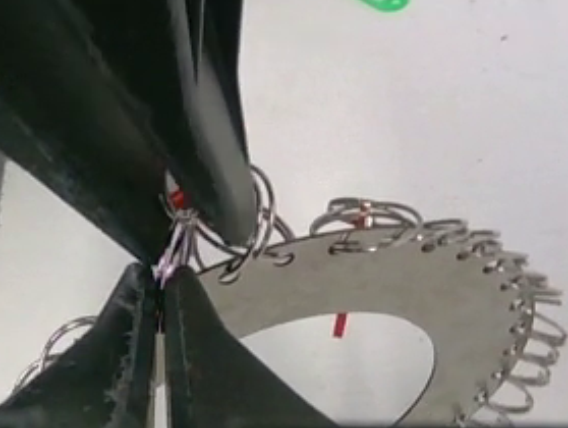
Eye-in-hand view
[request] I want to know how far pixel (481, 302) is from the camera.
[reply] Approx. 7.7 in.
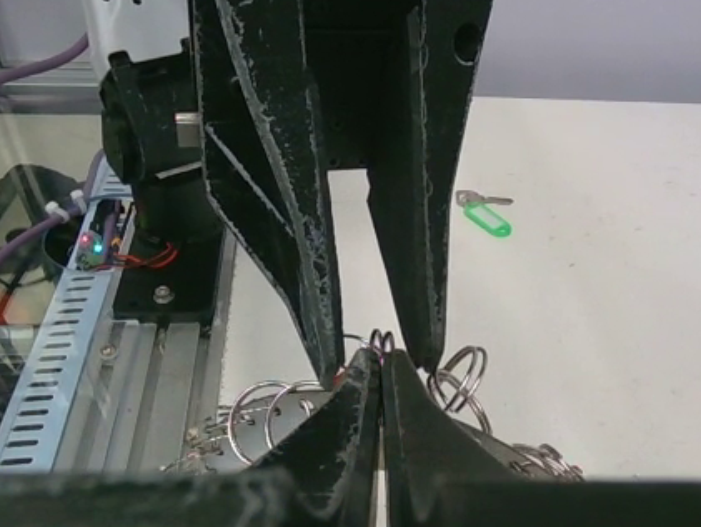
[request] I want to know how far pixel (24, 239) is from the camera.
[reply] Approx. 20.0 in.
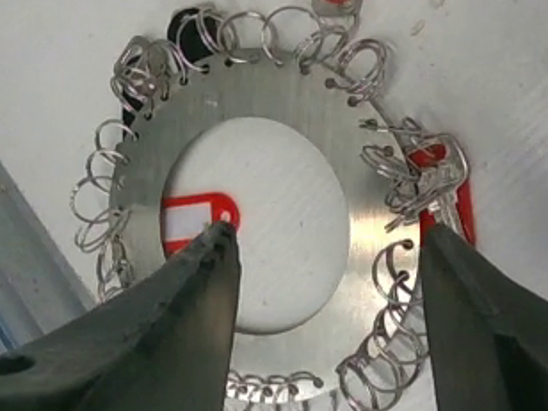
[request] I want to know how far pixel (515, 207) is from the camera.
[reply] Approx. 9.1 in.
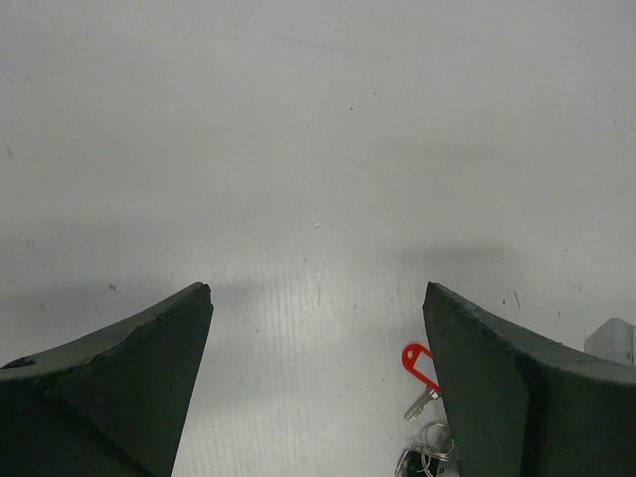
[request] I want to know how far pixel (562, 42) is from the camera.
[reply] Approx. 16.6 in.
